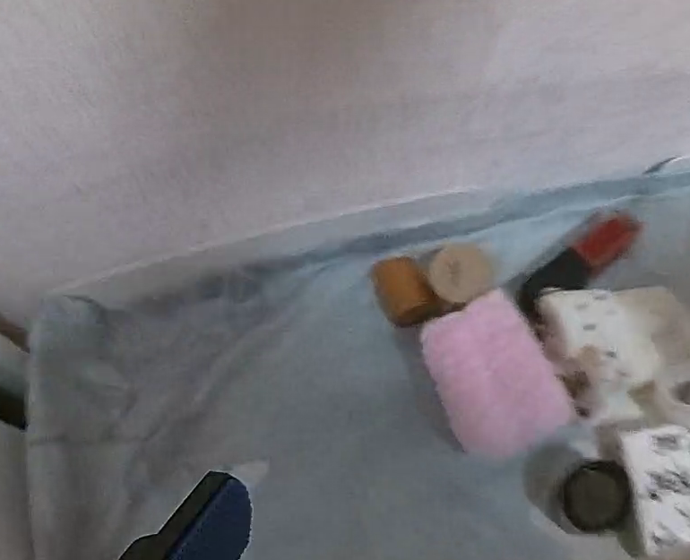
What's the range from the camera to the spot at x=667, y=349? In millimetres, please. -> About 243 mm.
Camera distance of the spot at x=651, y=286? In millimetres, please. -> 266 mm, roughly.
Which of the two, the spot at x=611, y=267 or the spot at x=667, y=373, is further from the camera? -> Farther: the spot at x=611, y=267
